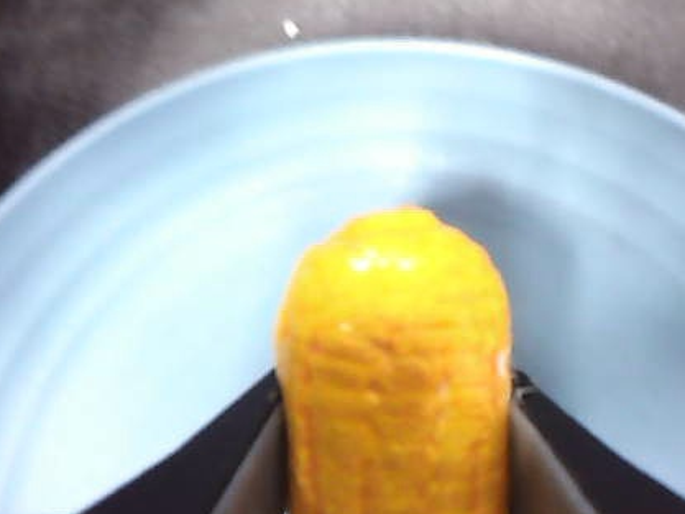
<question>Depth-wise, the corn at column 398, row 411 or the spot at column 220, row 112: which comes first?
(A) the corn at column 398, row 411
(B) the spot at column 220, row 112</question>
<answer>A</answer>
<question>I need the actual distance from the spot at column 288, row 454 to the corn at column 398, row 411, not the on-screen one.
(A) 4.9 centimetres
(B) 1.1 centimetres
(C) 2.3 centimetres</question>
<answer>C</answer>
<question>Guess how far the spot at column 280, row 148 is from the lens.
(A) 9.7 centimetres
(B) 15.2 centimetres</question>
<answer>B</answer>
<question>Distance from the spot at column 280, row 148 to the spot at column 501, row 184?
(A) 4.6 centimetres
(B) 1.2 centimetres
(C) 2.3 centimetres
(D) 9.0 centimetres</question>
<answer>A</answer>
<question>how far between the spot at column 220, row 112 and the spot at column 28, row 391
(A) 7.1 centimetres
(B) 3.4 centimetres</question>
<answer>A</answer>
<question>How far back from the lens is the spot at column 501, row 184?
(A) 96.2 centimetres
(B) 14.5 centimetres
(C) 51.2 centimetres
(D) 27.3 centimetres</question>
<answer>B</answer>
<question>How far away does the spot at column 477, row 394 sit from the point where this was shot?
(A) 10.5 centimetres
(B) 5.4 centimetres
(C) 38.8 centimetres
(D) 20.1 centimetres</question>
<answer>A</answer>
